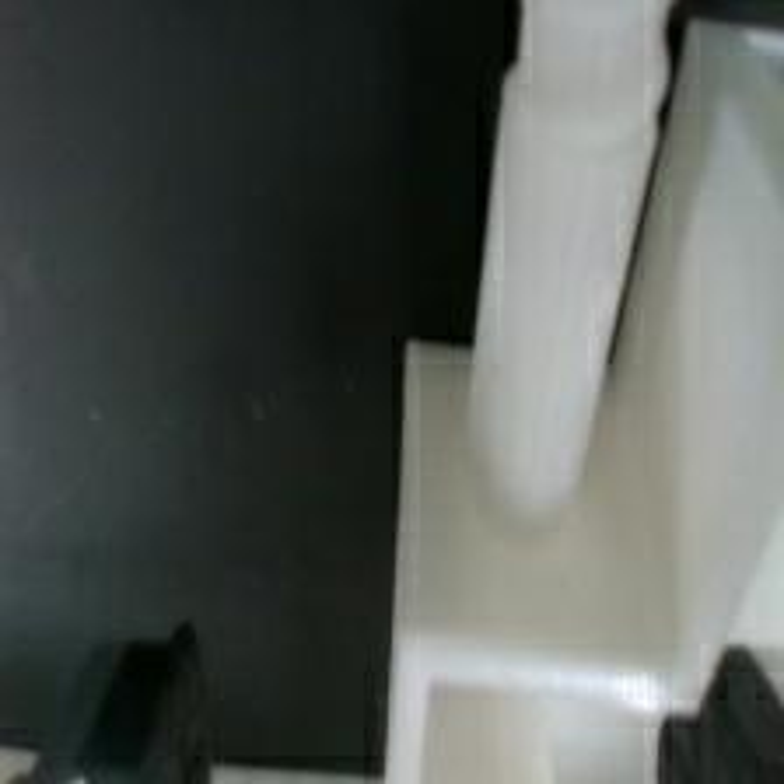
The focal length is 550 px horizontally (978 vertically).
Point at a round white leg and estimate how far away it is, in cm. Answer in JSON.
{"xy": [561, 281], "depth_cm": 5.7}
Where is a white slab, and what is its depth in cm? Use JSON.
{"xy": [603, 561], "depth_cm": 6.9}
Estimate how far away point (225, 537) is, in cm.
10.3
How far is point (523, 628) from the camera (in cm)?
6.6
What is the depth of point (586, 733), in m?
0.12
